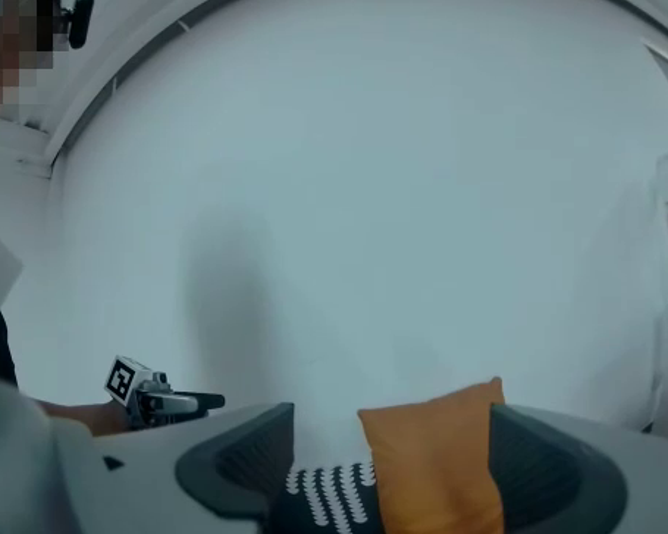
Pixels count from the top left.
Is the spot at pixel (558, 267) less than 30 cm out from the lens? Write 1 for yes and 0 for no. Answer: 0
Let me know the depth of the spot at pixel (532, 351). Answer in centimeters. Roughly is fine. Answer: About 42 cm.
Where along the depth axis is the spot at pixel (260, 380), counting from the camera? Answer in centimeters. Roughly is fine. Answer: About 61 cm.
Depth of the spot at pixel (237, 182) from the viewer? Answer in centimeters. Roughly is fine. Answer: About 65 cm.
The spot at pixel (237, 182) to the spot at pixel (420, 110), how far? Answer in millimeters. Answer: About 550 mm.
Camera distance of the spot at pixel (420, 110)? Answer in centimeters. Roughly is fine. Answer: About 53 cm.
